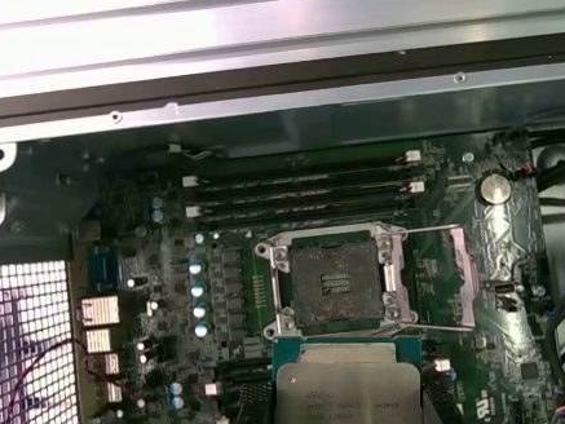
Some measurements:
The nearer to the camera, of the point at (511,420) and the cpu @ (348,423), is the cpu @ (348,423).
The distance between the lens and the point at (8,20) is 38.7cm.
The estimated distance from the cpu @ (348,423) to the point at (511,420) is 23.0cm.
Of the point at (75,230) and the point at (512,102), the more distant from the viewpoint is the point at (75,230).
The photo places the point at (332,254) at a depth of 34.3cm.
The range from the camera to the point at (56,189) is 26.9cm.
